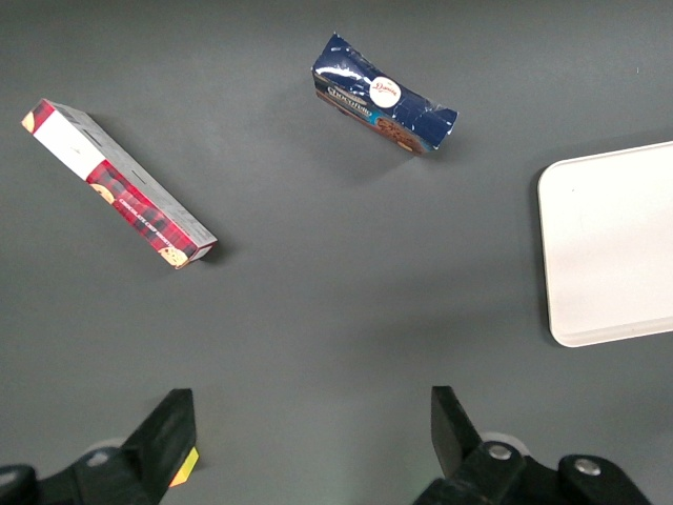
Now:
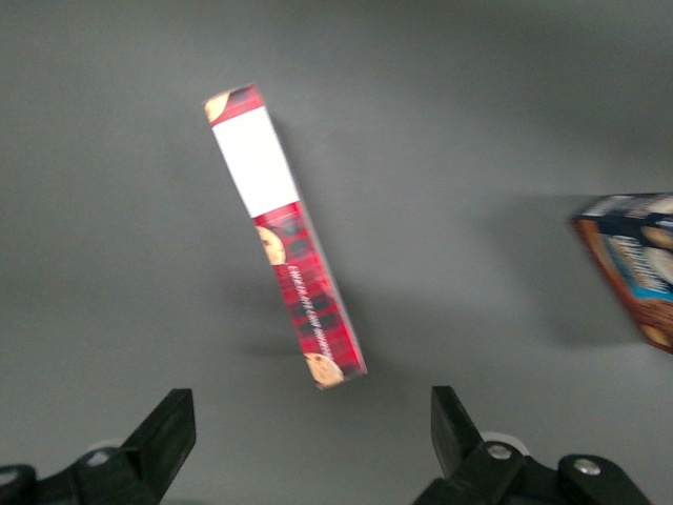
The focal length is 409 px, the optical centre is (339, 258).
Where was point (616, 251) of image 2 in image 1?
[340, 101]
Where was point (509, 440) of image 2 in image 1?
[351, 265]
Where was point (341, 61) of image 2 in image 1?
[115, 57]
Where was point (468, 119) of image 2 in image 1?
[217, 56]
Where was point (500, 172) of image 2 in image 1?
[255, 82]
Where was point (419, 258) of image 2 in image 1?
[230, 166]
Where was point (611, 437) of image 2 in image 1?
[423, 233]
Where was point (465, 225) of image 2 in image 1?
[250, 130]
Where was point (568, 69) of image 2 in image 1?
out of view
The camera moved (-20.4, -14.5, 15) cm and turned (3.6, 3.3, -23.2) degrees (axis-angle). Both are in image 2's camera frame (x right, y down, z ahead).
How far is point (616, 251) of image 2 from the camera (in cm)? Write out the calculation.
Match in image 1: (340, 101)
Lens distortion: small
With the camera's turn undone = (340, 101) rotated by (-3.6, -3.3, 23.2) degrees = (373, 138)
Parallax in x = 373 - 616 = -243 px
Pixels from centre = 373 - 339 = 34 px
Depth = (focal length * move right - pixels from centre * move ahead) / parallax = (409 * (-20.4) - 34 * 15) / (-243) = (-8343.6 - 510) / (-243) = -8853.6 / (-243) = 36.4 cm
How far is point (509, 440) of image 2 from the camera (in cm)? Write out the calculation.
Match in image 1: (351, 265)
Lens distortion: small
With the camera's turn undone = (351, 265) rotated by (-3.6, -3.3, 23.2) degrees = (319, 290)
Parallax in x = 319 - 509 = -190 px
Pixels from centre = 319 - 339 = -20 px
Depth = (focal length * move right - pixels from centre * move ahead) / parallax = (409 * (-20.4) - (-20) * 15) / (-190) = (-8343.6 - (-300)) / (-190) = -8043.6 / (-190) = 42.3 cm
